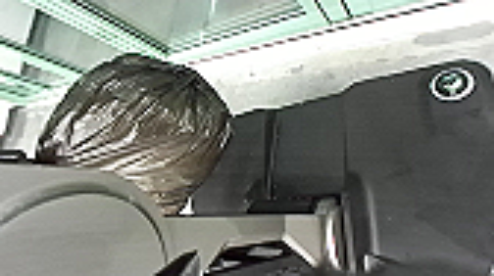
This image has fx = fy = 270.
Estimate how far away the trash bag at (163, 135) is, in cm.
36.7
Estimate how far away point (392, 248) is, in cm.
40.5
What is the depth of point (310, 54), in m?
0.92
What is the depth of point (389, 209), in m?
0.42
